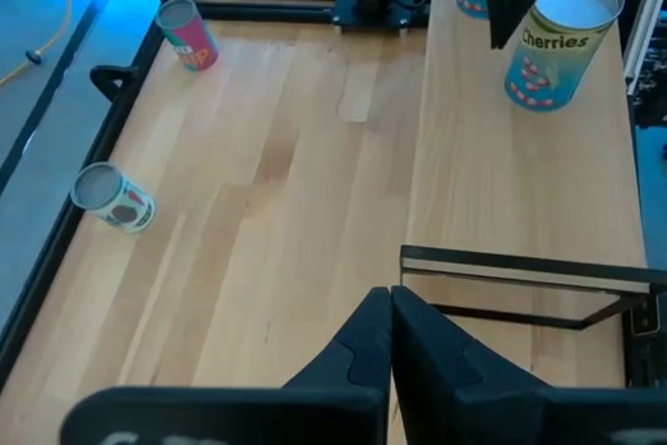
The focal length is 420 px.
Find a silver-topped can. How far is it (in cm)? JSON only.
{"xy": [106, 193], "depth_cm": 51.2}
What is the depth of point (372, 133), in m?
0.598
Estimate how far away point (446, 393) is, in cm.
6.0
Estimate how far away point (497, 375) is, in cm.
6.2
